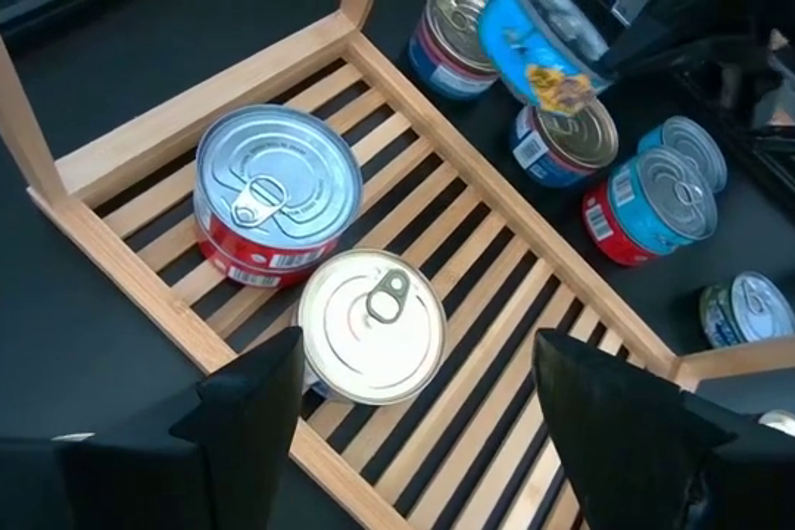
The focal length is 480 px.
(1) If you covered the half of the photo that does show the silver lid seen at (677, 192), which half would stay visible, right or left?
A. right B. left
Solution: B. left
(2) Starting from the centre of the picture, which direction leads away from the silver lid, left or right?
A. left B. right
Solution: A. left
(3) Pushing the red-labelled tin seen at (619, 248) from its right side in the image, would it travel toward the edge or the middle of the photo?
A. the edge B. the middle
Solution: B. the middle
